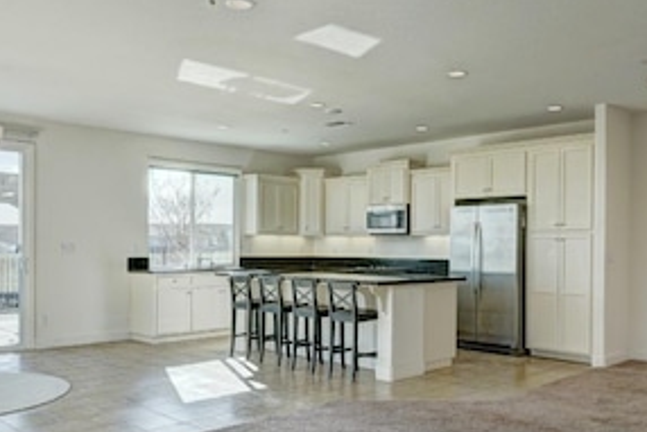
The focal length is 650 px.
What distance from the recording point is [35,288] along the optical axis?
7815 mm

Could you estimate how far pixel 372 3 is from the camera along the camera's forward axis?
3.98m

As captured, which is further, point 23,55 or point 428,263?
point 428,263

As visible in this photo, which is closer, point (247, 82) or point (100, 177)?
point (247, 82)

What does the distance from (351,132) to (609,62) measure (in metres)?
3.82

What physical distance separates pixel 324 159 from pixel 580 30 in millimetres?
6595

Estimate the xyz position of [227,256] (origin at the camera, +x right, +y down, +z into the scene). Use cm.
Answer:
(-145, 65, 989)

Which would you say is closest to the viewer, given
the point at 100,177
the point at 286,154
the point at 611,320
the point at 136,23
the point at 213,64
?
the point at 136,23

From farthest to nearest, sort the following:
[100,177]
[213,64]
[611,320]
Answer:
1. [100,177]
2. [611,320]
3. [213,64]

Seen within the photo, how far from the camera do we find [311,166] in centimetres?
1087

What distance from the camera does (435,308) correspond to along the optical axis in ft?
21.9

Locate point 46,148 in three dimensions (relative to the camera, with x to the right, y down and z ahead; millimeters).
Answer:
(-3348, -799, 8009)

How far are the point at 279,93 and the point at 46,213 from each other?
354 centimetres

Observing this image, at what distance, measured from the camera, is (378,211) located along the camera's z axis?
9.22 m

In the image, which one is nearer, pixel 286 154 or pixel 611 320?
pixel 611 320

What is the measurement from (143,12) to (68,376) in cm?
365

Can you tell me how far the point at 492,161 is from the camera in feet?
26.1

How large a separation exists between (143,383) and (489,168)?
4752 millimetres

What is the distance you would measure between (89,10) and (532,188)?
5228 mm

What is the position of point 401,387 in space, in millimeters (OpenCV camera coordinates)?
(711, 1559, 5703)

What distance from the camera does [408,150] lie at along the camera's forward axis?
9542 millimetres

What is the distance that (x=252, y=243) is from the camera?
33.2 ft

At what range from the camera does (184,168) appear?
9.34 m
